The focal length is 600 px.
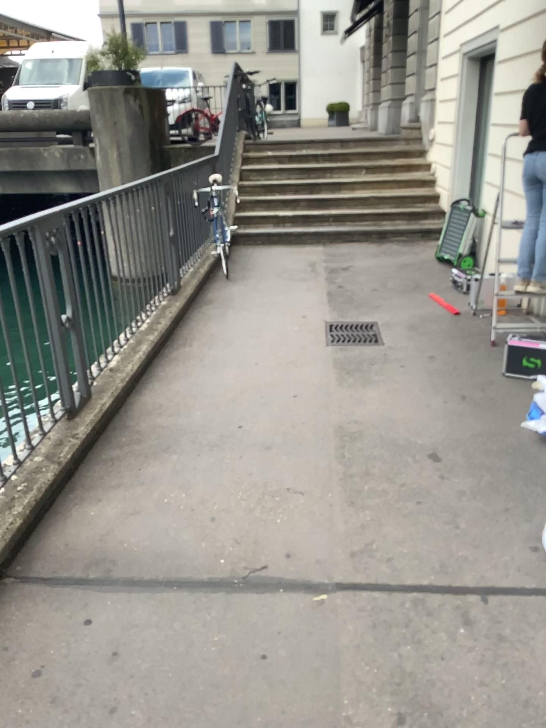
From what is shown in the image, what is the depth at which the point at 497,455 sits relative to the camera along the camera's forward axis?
2869 millimetres

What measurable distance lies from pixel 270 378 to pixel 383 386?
72 centimetres

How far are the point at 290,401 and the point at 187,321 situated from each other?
1755 millimetres

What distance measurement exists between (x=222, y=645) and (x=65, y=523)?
92cm

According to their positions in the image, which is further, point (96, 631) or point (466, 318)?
point (466, 318)

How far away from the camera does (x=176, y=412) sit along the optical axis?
340 cm

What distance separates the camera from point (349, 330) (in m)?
4.62

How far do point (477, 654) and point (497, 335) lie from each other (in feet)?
9.34

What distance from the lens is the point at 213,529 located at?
2.40m

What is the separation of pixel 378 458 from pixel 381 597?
0.93 meters

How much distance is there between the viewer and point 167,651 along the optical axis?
1.84 meters

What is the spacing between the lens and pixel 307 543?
7.56 ft

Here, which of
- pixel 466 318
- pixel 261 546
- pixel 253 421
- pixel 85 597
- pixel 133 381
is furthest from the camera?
pixel 466 318

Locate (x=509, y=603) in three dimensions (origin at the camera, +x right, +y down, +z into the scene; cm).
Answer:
(79, 82, 198)

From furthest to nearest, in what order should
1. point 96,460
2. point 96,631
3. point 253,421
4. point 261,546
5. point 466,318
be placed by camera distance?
point 466,318, point 253,421, point 96,460, point 261,546, point 96,631

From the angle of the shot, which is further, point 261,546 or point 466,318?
point 466,318

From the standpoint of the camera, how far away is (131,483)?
2.72 metres

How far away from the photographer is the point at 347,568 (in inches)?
85.1

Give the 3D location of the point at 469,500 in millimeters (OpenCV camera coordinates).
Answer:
(837, 612, 2531)

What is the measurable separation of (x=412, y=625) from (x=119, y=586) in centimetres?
101

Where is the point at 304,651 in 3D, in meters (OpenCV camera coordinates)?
(0.10, 0.90, 1.83)

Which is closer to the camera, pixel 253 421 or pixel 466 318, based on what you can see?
pixel 253 421

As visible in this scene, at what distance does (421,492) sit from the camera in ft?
8.54
